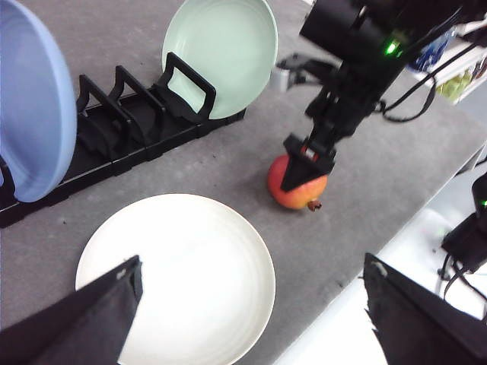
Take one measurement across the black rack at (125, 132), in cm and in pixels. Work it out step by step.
True span: about 13.6 cm
Edges: (80, 75), (124, 172)
Apparent span = sqrt((124 - 80)^2 + (172 - 75)^2) = 107 px
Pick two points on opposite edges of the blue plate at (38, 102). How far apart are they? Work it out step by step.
True span: about 17.3 cm
Edges: (38, 19), (38, 199)
Apparent span = 199 - 19 = 180 px
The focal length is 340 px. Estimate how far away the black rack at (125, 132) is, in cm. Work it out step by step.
Distance from the camera = focal length * true span / apparent span = 340 * 13.6 / 107 = 43.2 cm
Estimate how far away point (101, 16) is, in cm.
68.8
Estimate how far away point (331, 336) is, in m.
0.397
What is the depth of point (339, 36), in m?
0.322
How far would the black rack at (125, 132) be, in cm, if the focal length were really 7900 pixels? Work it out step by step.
Distance from the camera = focal length * true span / apparent span = 7900 * 13.6 / 107 = 1004.1 cm
